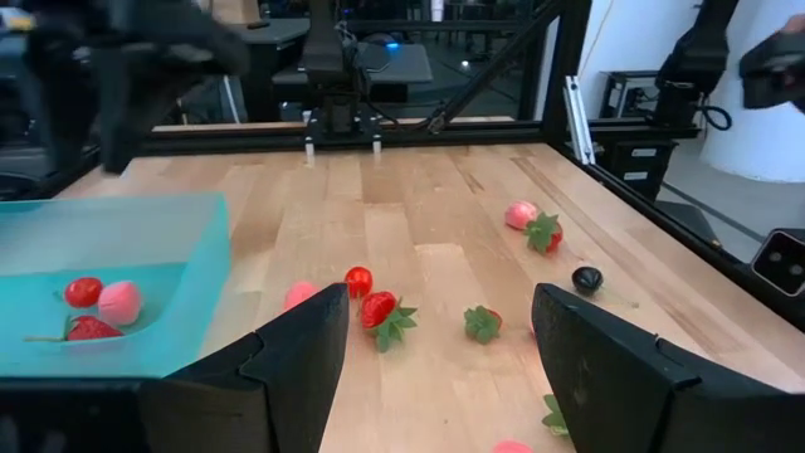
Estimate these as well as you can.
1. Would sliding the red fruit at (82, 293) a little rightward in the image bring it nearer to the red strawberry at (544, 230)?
yes
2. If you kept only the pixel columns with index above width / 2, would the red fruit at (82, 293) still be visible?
no
